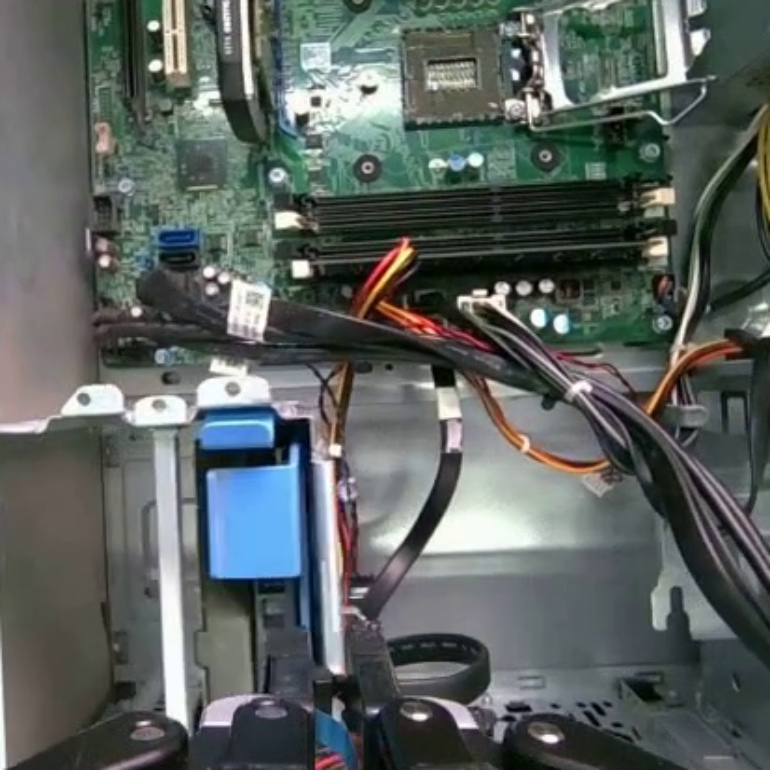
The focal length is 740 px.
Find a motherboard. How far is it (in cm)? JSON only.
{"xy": [308, 79], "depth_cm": 31.9}
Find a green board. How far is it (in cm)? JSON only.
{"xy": [345, 17], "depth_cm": 31.8}
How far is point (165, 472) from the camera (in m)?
0.179
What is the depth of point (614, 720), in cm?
29.2
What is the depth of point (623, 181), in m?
0.301
